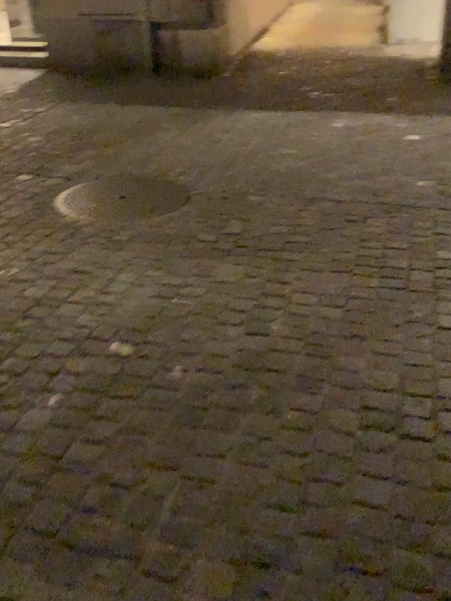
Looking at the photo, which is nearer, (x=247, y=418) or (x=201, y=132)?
(x=247, y=418)

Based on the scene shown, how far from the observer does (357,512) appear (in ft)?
5.53

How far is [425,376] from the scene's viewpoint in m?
2.16

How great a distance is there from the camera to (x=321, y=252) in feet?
9.81

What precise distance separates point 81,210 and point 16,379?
1.55 m

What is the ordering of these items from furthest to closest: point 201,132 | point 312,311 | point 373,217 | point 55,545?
point 201,132, point 373,217, point 312,311, point 55,545

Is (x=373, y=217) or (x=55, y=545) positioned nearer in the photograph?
(x=55, y=545)

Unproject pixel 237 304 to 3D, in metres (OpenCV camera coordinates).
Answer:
(0.04, 0.02, 2.57)

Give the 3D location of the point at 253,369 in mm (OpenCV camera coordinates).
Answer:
(89, 218, 2196)

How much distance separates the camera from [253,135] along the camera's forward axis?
15.6ft

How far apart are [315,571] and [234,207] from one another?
7.41 ft

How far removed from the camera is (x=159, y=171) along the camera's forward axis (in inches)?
162

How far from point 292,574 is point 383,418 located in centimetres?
60

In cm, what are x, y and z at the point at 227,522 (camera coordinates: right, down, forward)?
(0, 52, 166)

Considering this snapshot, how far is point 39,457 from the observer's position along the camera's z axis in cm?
185

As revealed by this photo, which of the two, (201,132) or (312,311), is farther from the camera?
(201,132)

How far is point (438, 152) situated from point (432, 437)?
2.84 m

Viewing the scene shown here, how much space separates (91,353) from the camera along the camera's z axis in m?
2.28

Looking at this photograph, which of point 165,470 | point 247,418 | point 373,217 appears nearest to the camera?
point 165,470

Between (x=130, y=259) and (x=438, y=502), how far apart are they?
1.69 meters

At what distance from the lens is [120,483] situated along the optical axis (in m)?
1.77

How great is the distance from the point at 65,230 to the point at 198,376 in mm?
1437

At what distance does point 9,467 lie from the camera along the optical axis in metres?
1.82
